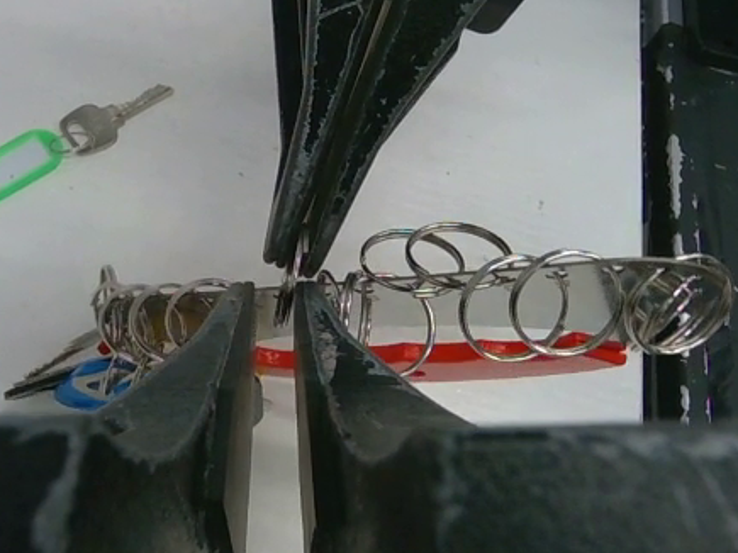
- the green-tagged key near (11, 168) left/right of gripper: Left
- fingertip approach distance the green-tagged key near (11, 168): 11.0 cm
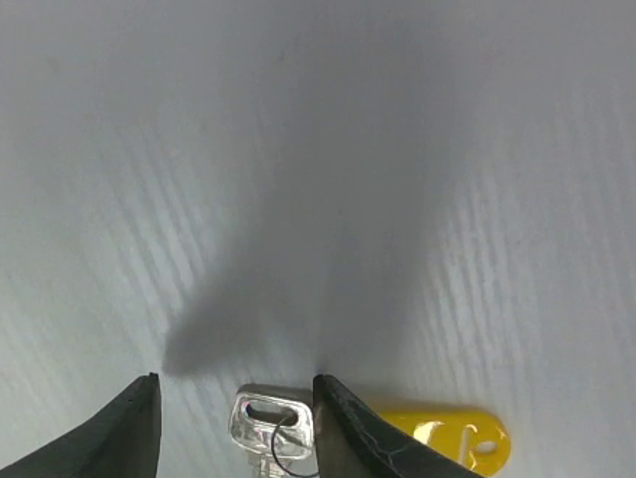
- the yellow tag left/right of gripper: Right
